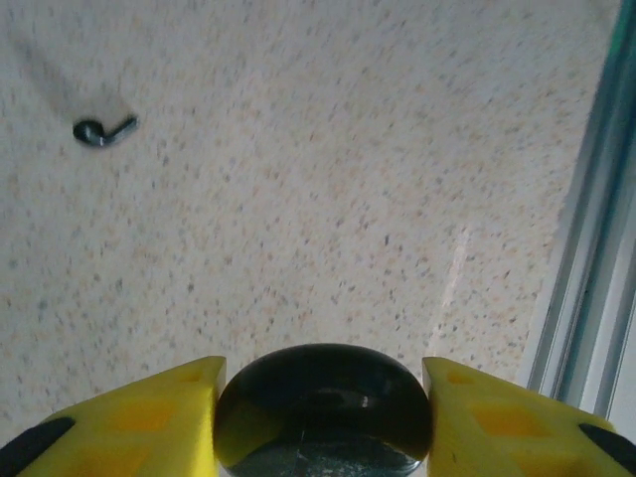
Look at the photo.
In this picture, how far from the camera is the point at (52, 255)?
0.200 meters.
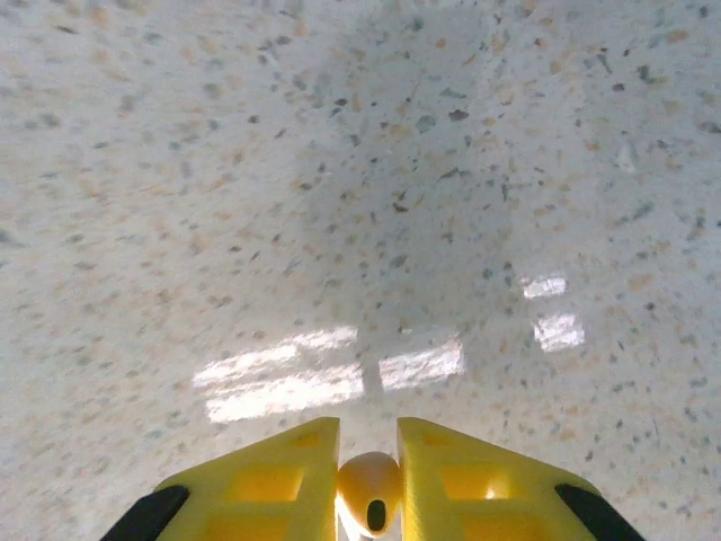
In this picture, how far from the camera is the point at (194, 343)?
0.118 meters.
